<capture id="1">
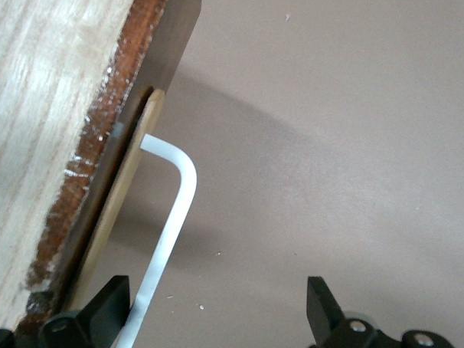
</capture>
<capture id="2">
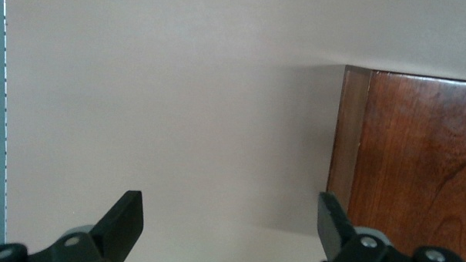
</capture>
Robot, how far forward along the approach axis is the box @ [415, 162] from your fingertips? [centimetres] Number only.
27.3
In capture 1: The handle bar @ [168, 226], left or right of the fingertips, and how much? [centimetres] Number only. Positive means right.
-2.1
